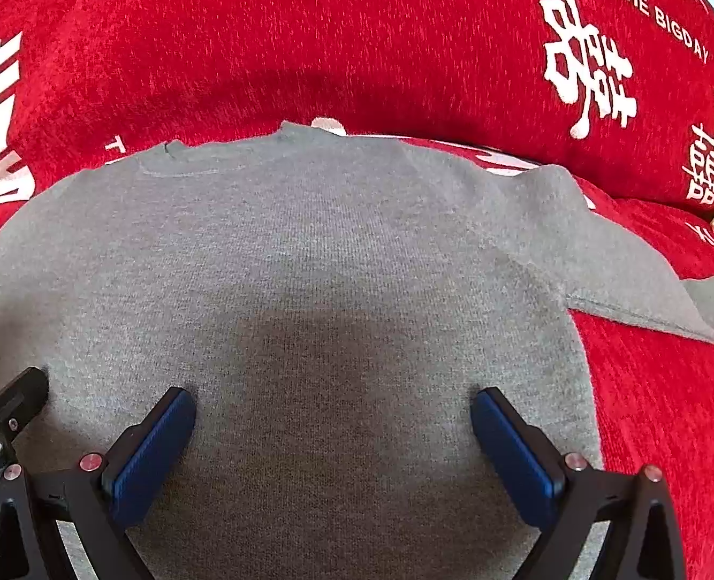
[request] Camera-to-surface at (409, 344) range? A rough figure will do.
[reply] Roughly 123 millimeters from the viewpoint.
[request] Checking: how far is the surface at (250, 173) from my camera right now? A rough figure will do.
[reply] Somewhere near 220 millimeters.
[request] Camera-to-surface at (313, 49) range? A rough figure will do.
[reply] Approximately 229 millimeters.
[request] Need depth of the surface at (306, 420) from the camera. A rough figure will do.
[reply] The camera is 101 millimeters from the surface at (306, 420).
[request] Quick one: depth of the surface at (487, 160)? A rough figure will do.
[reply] Somewhere near 300 millimeters.
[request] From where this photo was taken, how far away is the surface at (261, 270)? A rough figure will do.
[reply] The surface at (261, 270) sits about 147 millimeters away.
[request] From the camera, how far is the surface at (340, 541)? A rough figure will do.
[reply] Approximately 76 millimeters.
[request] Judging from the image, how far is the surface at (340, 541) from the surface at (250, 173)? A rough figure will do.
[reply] Looks like 226 millimeters.
